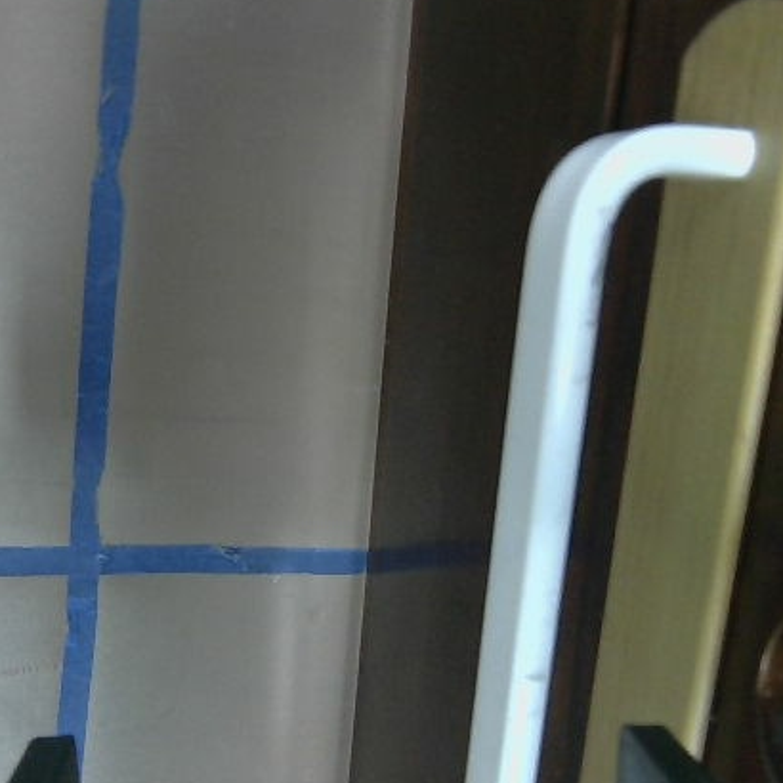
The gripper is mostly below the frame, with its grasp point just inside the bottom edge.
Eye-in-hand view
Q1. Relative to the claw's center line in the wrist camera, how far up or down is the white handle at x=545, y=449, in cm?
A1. Up: 5.6 centimetres

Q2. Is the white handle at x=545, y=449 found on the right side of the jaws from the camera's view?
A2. Yes

